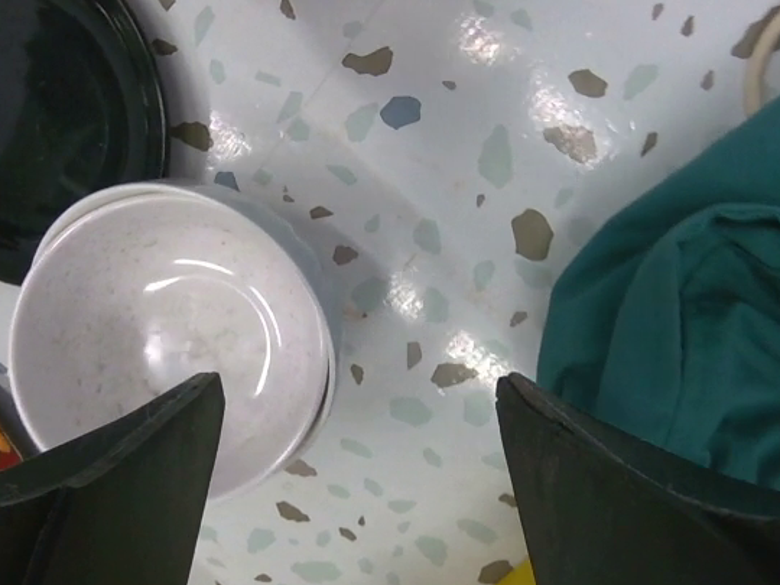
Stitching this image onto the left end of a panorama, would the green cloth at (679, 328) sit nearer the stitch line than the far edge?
yes
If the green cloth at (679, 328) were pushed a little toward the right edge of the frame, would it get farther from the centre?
yes
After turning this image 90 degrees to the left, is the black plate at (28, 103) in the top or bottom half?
bottom
